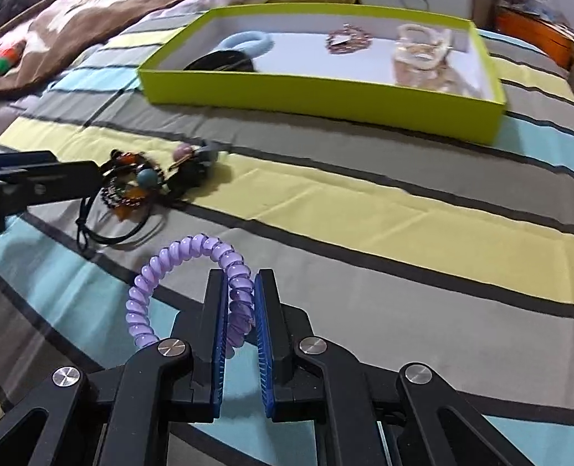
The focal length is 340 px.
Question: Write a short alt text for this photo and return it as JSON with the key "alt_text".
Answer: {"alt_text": "A black gripper at a coiled purple band on a striped cloth, with a green-rimmed box behind it"}

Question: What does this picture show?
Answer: A black gripper reaches down to a purple coiled band on a striped cloth, with a bundle of dark bands nearby and an open box holding a few small items at the back.

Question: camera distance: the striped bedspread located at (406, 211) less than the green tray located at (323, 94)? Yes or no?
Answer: Yes

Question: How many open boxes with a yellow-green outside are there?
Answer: There is one open box with a yellow-green outside.

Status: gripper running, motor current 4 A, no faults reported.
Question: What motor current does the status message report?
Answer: The status message reports a motor current of 4 A.

